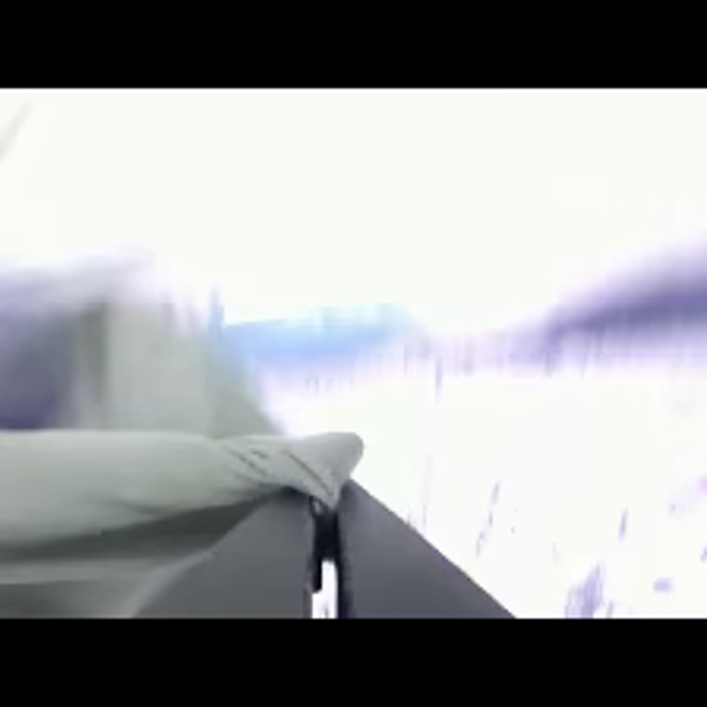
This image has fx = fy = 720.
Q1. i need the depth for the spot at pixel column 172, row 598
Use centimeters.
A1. Maybe 9.9 cm.

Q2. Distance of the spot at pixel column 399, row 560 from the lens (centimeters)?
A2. Around 10.9 cm.

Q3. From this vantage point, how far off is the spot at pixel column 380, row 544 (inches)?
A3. The spot at pixel column 380, row 544 sits about 4.6 in away.

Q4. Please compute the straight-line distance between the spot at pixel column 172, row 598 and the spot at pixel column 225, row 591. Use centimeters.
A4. Looks like 1.0 cm.

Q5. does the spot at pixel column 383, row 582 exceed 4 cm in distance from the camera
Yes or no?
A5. yes

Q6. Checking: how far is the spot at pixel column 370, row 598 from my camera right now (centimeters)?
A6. Estimated at 9.7 cm.

